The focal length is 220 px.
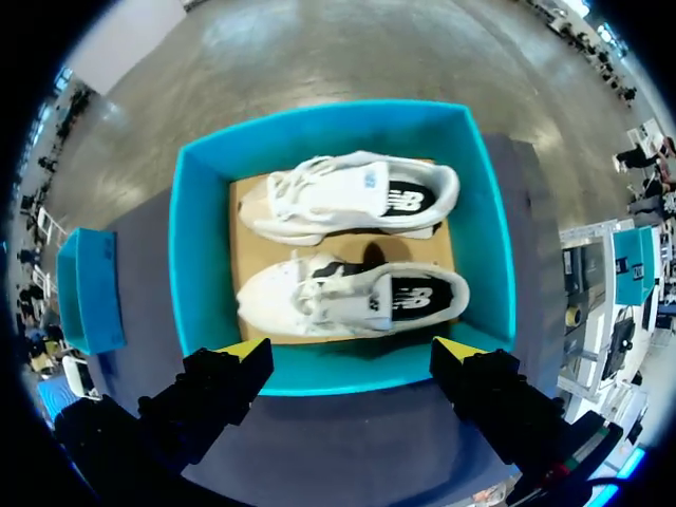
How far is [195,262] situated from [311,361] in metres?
0.192

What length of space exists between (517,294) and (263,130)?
478 millimetres

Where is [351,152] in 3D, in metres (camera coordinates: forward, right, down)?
(0.303, -0.003, -0.158)

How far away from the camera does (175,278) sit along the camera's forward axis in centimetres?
18.9

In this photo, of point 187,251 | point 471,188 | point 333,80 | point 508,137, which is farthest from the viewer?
point 333,80

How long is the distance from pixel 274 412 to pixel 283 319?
0.728ft

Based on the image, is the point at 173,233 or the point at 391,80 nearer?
the point at 173,233

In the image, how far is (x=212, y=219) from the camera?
0.904ft

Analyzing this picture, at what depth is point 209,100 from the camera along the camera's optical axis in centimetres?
114.0

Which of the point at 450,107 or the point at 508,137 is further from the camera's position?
the point at 508,137

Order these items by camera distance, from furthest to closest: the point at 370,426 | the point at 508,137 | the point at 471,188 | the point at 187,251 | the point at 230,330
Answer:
the point at 508,137
the point at 370,426
the point at 230,330
the point at 471,188
the point at 187,251

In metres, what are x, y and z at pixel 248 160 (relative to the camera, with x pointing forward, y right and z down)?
(0.274, -0.151, -0.144)

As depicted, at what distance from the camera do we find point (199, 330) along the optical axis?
21.4cm

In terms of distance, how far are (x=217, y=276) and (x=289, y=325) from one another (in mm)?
136

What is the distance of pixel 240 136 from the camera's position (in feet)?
0.708

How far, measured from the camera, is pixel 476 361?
74 mm

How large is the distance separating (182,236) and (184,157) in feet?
0.334

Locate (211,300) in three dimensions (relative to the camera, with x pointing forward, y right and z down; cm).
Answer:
(25.6, -19.2, 5.6)

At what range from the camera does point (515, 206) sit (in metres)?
0.337

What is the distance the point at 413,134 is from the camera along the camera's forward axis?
0.262 metres

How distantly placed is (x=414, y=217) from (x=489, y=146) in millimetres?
291

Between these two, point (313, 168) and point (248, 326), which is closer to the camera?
point (313, 168)

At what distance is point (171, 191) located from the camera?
33.8cm
